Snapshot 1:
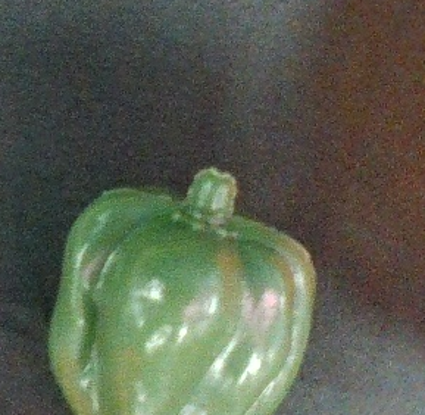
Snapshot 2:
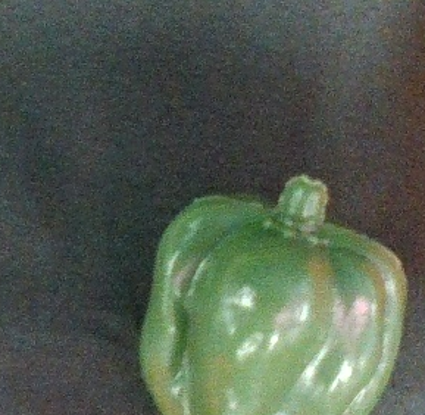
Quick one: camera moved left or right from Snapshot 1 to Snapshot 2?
left
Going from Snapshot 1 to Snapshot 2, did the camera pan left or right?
left
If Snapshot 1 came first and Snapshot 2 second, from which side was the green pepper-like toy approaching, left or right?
left
